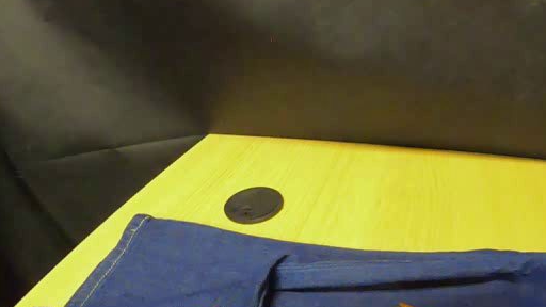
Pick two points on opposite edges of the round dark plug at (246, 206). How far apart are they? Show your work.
Actual span ≈ 5.4 cm
Opposite edges: (224, 212), (282, 198)
Apparent span = √((282 − 224)² + (212 − 198)²) = 60 px
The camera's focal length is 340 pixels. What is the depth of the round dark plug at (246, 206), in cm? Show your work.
Distance = focal length × actual span ÷ apparent span = 340 × 5.4 ÷ 60 = 30.6 cm
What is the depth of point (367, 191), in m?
0.301
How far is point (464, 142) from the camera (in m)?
0.338
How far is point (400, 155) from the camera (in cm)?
35.1
